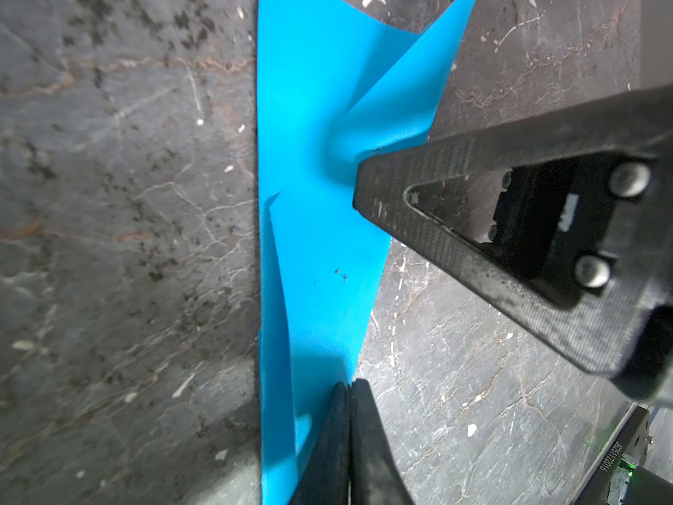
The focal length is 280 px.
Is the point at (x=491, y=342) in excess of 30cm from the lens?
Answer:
Nope
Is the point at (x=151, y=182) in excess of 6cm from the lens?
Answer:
Yep
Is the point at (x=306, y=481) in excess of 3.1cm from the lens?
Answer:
Yep
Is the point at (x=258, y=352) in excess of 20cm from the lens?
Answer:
Nope
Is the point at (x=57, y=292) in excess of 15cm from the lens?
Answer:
Nope
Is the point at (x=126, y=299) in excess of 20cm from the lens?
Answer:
Nope
